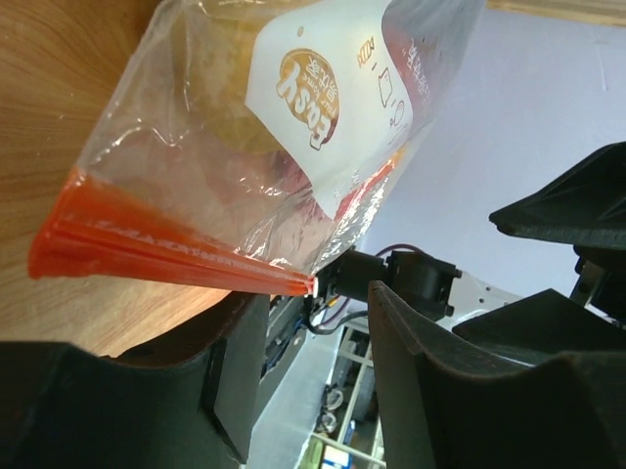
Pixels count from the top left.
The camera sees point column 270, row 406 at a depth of 39.7 cm.
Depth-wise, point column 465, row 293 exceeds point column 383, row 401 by 34.3 cm.
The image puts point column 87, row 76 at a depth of 9.8 cm.
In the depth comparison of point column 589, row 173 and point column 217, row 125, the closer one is point column 217, row 125.
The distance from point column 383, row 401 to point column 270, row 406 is 32.7 cm.
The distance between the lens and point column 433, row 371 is 6.3 cm.
